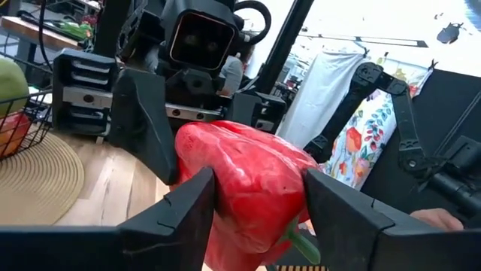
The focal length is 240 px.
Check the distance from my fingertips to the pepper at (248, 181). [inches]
Looks like 0.7 in.

